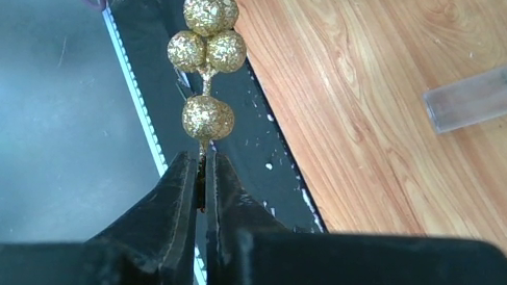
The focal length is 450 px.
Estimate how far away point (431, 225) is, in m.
0.340
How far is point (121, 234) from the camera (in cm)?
7.8
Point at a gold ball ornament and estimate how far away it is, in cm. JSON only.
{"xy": [208, 115], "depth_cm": 13.1}
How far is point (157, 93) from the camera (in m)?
0.465
